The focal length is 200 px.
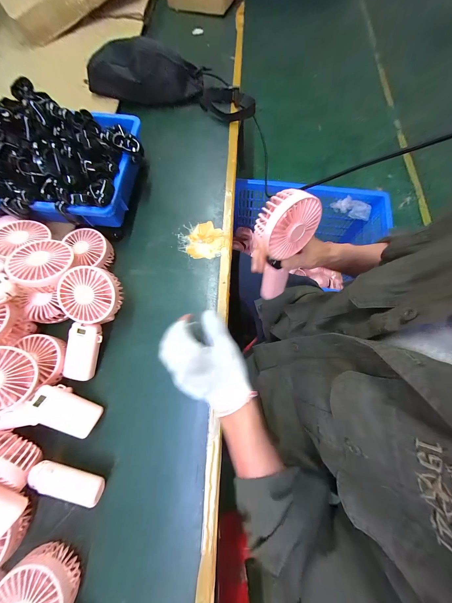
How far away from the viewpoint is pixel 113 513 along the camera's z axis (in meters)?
0.284

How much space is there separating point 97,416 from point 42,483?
89 millimetres

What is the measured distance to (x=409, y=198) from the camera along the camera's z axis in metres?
1.282

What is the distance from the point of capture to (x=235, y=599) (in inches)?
24.06

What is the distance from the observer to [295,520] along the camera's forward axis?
221mm

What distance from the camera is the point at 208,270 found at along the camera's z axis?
15.55 inches

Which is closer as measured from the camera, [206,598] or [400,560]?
[400,560]

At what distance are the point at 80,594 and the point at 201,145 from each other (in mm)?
836

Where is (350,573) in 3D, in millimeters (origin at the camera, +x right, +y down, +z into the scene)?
(103, 224, 166)

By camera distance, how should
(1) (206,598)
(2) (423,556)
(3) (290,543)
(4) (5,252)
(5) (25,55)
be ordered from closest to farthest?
(2) (423,556) < (3) (290,543) < (1) (206,598) < (4) (5,252) < (5) (25,55)

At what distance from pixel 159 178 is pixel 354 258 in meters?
0.466

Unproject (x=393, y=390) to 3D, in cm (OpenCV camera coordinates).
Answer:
(14.4, 7.6, 17.2)

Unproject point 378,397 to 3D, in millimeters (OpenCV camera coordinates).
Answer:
(136, 85, 178)

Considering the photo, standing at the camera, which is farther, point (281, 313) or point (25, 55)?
point (25, 55)

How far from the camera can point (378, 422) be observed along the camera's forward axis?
17.0 cm

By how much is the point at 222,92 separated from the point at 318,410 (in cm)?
73.5

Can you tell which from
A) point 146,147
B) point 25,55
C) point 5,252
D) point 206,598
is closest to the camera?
point 206,598

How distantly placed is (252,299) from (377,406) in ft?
1.448

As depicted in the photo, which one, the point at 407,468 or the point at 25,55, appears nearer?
the point at 407,468

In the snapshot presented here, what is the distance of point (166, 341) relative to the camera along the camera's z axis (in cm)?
27.5

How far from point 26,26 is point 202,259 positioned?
924 mm

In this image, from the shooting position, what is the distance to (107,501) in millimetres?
289

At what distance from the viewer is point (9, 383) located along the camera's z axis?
261mm
